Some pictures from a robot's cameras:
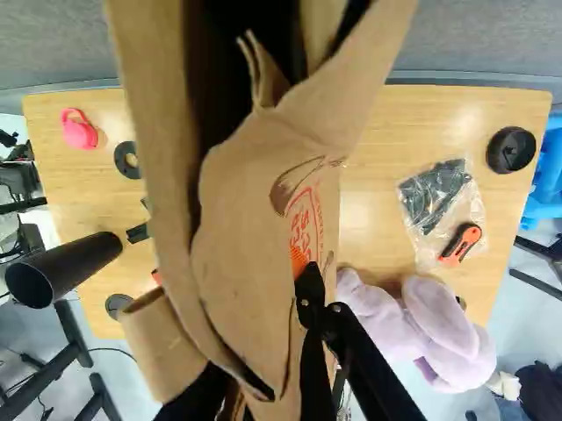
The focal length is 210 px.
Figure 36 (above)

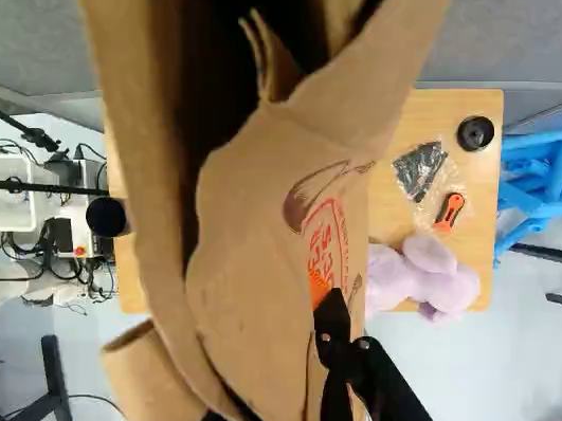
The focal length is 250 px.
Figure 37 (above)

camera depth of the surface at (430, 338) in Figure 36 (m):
0.376
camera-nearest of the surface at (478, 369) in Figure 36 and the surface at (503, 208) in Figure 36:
surface at (478, 369) in Figure 36
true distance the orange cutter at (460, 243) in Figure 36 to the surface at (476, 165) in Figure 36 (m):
0.166
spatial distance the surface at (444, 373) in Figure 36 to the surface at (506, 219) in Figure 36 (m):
0.353
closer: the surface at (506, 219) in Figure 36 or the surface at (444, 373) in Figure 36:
surface at (444, 373) in Figure 36
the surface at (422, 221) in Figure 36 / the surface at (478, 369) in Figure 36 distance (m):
0.271
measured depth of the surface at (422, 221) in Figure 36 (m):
0.453
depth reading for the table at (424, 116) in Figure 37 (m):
0.653
